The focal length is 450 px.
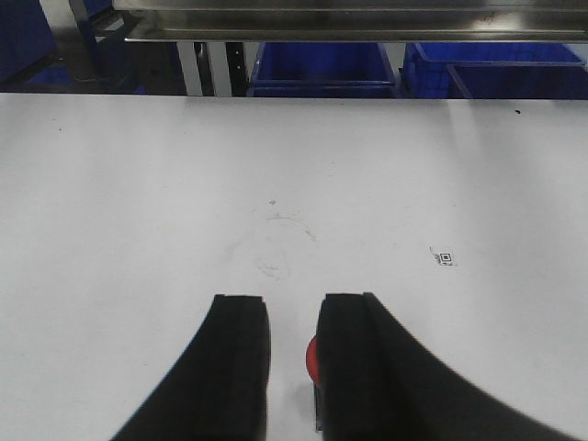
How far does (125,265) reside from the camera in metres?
0.370

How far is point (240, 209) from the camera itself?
0.409 meters

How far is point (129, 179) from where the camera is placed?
43.5cm

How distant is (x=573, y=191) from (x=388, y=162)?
17.0 centimetres

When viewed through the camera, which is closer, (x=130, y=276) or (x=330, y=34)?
(x=130, y=276)

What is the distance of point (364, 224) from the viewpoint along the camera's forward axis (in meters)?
0.396

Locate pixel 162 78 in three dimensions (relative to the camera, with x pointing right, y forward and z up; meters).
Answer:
(-0.191, 0.658, 0.186)

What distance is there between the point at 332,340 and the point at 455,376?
2.4 cm

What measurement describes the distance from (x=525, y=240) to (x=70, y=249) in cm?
38.1

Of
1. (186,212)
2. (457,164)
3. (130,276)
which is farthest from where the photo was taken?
(457,164)

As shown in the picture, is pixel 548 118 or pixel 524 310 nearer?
pixel 524 310

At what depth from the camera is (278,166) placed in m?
0.446

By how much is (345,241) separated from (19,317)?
25.7cm

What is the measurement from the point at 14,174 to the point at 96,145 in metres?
0.079

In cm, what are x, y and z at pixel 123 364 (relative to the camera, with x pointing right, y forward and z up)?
(-11.8, 31.7, -10.9)

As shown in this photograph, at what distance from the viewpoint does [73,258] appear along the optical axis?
374 mm

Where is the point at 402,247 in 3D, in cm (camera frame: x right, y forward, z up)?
(9.0, 38.0, -3.4)

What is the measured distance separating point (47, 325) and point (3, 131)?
10.19 inches

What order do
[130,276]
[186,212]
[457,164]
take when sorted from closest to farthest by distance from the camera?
1. [130,276]
2. [186,212]
3. [457,164]

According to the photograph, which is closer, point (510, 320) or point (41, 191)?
point (510, 320)

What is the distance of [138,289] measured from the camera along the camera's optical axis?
13.96 inches

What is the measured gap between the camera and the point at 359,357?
87 millimetres

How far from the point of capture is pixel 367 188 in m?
0.425
